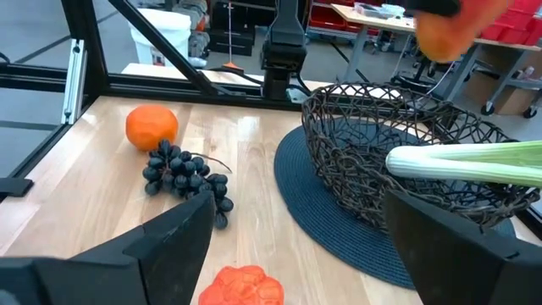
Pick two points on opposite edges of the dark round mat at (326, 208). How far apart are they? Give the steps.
Real span ≈ 25.4 cm
Opposite edges: (278, 147), (383, 281)
Span in pixels = √((383 - 278)² + (281 - 147)²) = 170 px
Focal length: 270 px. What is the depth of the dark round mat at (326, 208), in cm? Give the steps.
Distance from the camera = focal length × real span / span in pixels = 270 × 25.4 / 170 = 40.3 cm
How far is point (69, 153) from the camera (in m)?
0.396
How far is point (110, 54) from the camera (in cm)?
266.6
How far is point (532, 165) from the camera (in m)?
0.309
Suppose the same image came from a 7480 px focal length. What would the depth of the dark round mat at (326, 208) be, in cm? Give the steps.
Distance from the camera = focal length × real span / span in pixels = 7480 × 25.4 / 170 = 1117.6 cm
